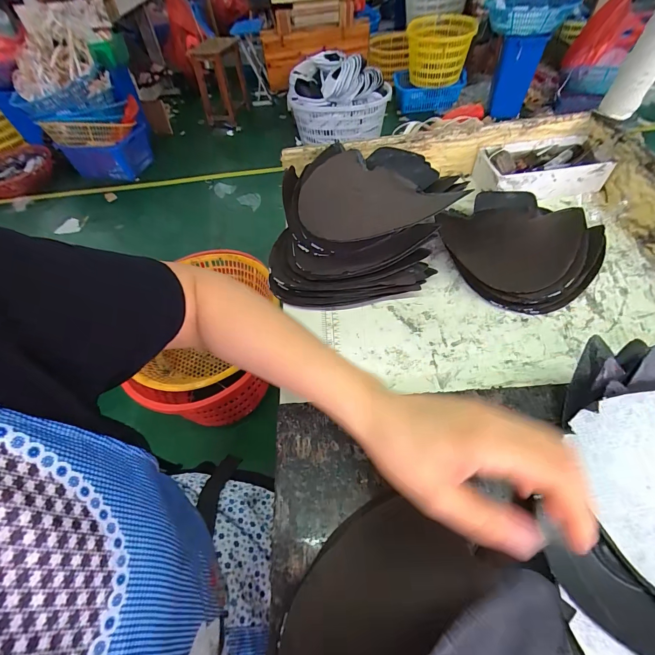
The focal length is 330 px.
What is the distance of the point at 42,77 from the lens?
1658 millimetres

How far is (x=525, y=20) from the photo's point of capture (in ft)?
5.71

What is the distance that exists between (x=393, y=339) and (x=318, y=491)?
19.9 cm

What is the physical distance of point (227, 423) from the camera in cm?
115.6

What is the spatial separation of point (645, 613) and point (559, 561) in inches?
2.10

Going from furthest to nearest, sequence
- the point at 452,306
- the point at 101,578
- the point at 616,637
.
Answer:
1. the point at 452,306
2. the point at 616,637
3. the point at 101,578

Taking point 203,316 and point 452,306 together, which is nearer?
point 203,316

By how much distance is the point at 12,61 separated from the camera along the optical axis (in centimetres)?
170.2

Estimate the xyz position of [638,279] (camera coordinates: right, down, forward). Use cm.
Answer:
(41.5, -6.4, 44.5)

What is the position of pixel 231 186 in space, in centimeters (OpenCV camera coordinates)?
(-51.8, -76.1, 180.5)

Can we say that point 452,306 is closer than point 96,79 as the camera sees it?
Yes

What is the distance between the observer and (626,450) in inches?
10.48

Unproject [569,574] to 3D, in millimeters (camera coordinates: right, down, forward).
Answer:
(171, 174, 235)

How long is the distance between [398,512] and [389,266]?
286 millimetres

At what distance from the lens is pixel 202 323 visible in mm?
303

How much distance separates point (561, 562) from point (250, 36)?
81.93 inches

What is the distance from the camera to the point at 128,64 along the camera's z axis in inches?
80.85

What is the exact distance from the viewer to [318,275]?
432mm

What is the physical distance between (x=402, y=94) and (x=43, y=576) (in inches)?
87.58

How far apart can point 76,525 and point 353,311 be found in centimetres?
34.4

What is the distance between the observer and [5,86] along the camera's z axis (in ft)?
5.85

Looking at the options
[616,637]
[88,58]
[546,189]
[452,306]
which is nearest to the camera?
[616,637]

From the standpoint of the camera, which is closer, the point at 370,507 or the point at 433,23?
the point at 370,507
